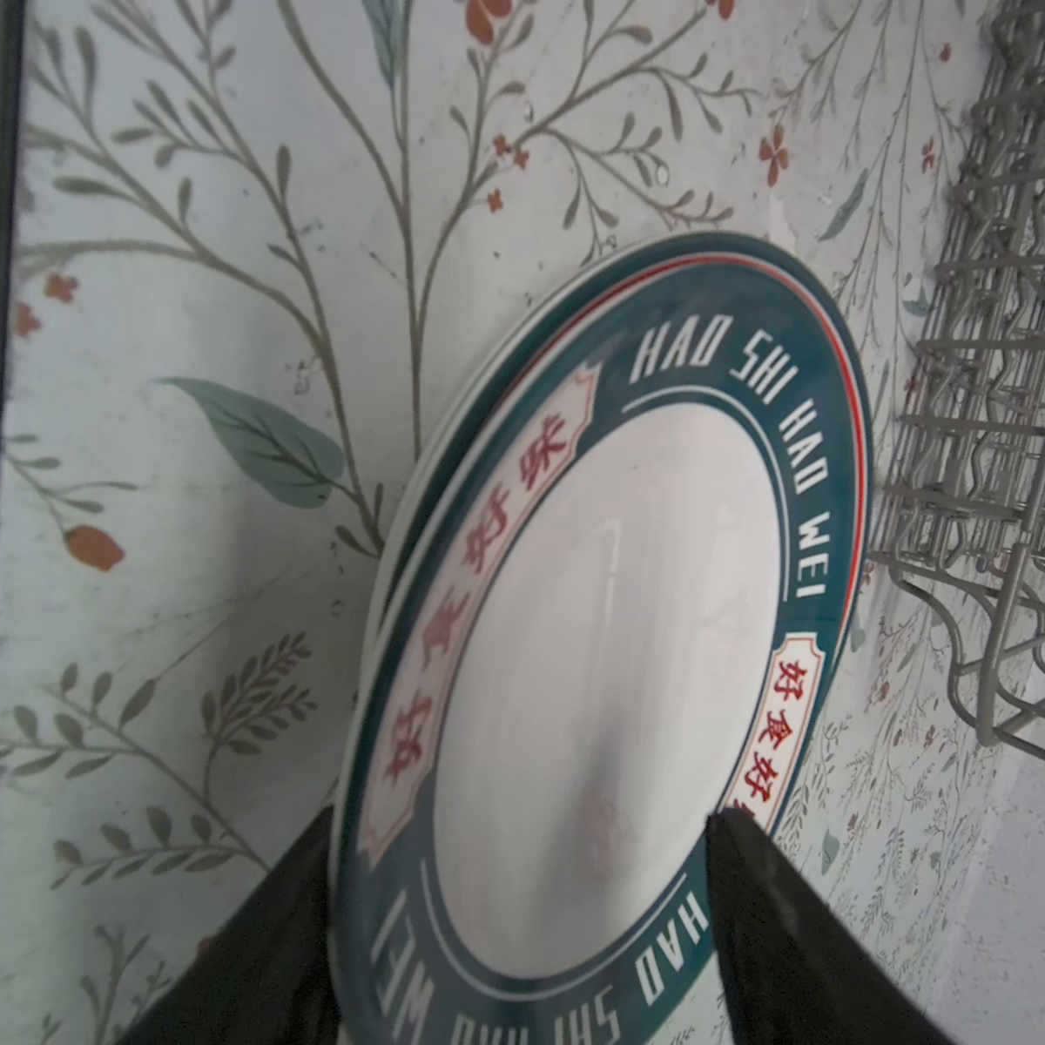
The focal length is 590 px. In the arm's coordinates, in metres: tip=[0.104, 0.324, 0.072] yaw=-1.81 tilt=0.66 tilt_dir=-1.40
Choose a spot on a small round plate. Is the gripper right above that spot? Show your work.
Small round plate: pixel (650, 506)
Where the gripper would land: (391, 691)
Offset right in the picture ≈ 0.062 m
Offset up in the picture ≈ 0.039 m
Picture right, in the arm's axes = (cos(yaw), sin(yaw)) = (cos(-1.81), sin(-1.81)) = (-0.237, -0.972)
Picture up, in the arm's axes = (-sin(yaw), cos(yaw)) = (0.972, -0.237)
Move = offset right * picture right + offset up * picture up = 0.062 * (-0.237, -0.972) + 0.039 * (0.972, -0.237) = (0.023, -0.070) m
Goal = tip + move = (0.104, 0.324) + (0.023, -0.070) = (0.127, 0.254) m
Distance to move = sqrt(0.023^2 + (-0.070)^2) = 0.074 m
Lined up (within 0.02 m)? 0.074 >= 0.02, so no
